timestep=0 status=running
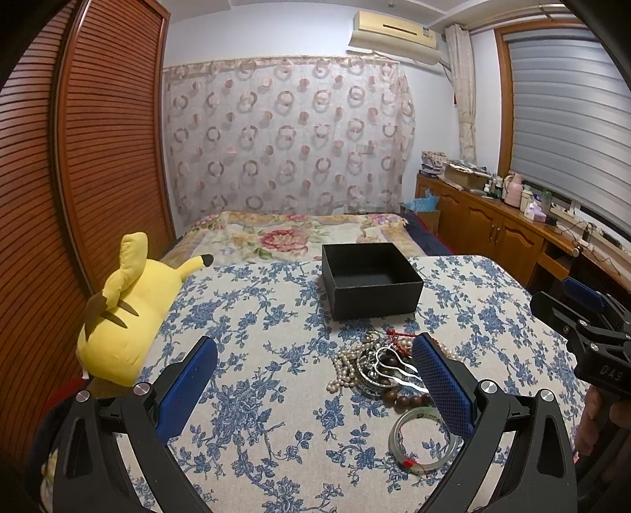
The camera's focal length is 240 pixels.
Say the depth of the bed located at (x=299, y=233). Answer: about 1322 mm
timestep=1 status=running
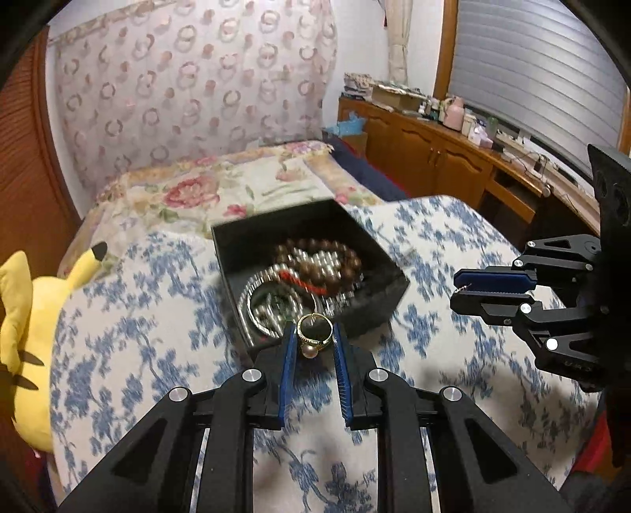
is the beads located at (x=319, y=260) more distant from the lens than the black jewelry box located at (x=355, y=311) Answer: yes
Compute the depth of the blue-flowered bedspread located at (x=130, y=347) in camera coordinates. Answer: about 171 mm
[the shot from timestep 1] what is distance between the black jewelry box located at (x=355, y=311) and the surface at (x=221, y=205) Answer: about 805 mm
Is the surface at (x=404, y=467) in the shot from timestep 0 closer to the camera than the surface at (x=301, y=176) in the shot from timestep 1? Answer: yes
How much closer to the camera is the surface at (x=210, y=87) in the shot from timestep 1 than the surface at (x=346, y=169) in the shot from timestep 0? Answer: 764 mm
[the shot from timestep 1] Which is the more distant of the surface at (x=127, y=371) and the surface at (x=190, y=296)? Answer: the surface at (x=190, y=296)
